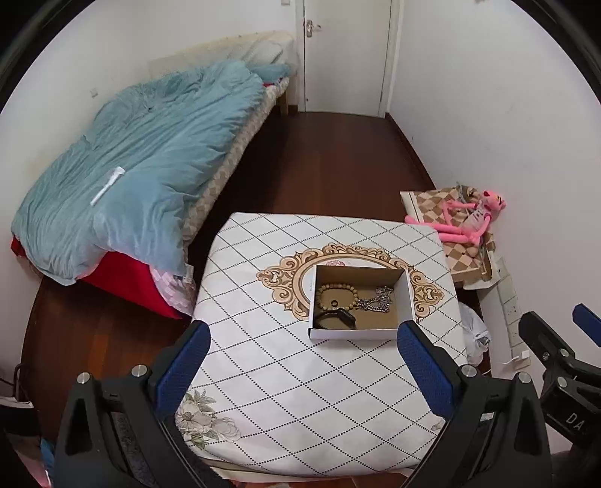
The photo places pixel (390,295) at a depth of 445 mm.
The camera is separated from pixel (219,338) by 397 mm.
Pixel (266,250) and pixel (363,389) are 351 mm apart.
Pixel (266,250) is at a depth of 514 mm.
